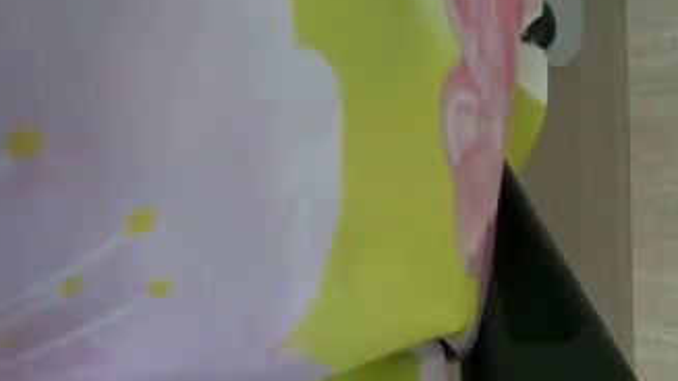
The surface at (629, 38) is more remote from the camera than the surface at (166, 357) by 339mm.
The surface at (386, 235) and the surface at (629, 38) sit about 381mm from each other.
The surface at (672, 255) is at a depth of 386mm.
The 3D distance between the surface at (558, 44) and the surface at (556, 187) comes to 77mm.
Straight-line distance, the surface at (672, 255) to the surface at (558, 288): 342mm.
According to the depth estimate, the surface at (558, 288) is 87mm from the camera.
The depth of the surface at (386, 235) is 72mm.
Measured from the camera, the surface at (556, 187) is 356mm away.
